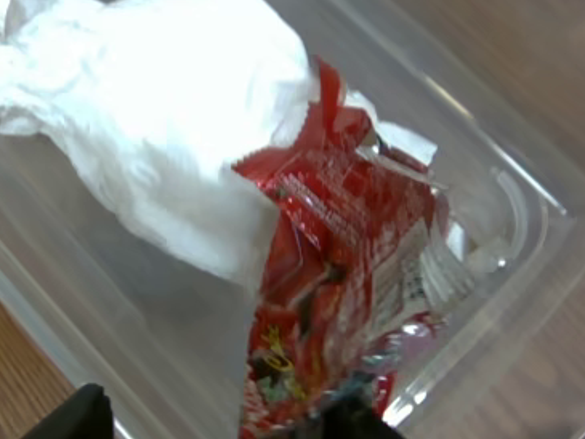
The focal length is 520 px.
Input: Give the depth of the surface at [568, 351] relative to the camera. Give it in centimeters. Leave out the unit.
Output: 23.6
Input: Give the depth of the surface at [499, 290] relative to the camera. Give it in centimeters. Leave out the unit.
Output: 23.7
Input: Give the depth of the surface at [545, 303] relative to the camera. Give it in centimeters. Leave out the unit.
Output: 23.9
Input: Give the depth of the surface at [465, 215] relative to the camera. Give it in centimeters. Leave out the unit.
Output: 24.4
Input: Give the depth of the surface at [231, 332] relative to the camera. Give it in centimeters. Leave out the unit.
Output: 21.9
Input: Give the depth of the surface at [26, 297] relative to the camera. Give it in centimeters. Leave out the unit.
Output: 21.4
